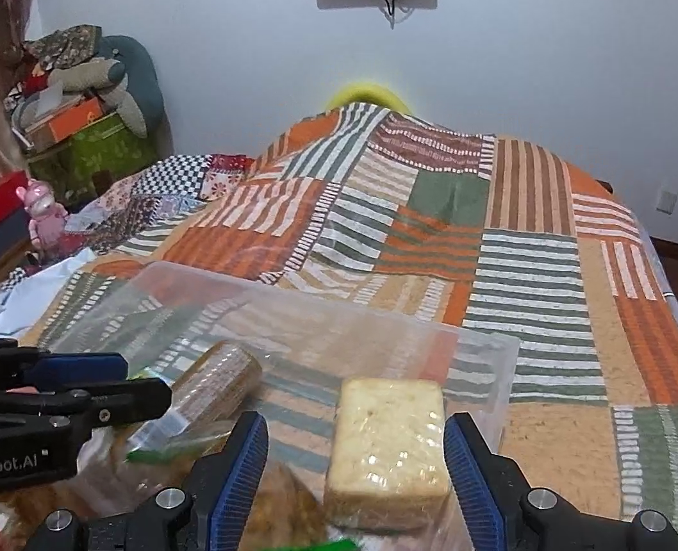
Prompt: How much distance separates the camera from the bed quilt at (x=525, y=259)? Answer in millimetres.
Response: 420 millimetres.

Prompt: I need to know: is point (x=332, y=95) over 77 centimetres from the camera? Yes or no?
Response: Yes.

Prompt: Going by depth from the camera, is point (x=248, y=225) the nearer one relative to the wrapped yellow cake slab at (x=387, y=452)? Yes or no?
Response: No.

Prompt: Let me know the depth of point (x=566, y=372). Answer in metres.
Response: 0.257 metres.

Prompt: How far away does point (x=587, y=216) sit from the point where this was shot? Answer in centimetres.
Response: 45.9 centimetres.

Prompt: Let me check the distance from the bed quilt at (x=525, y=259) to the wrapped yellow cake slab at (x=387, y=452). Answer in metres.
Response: 0.333 metres.

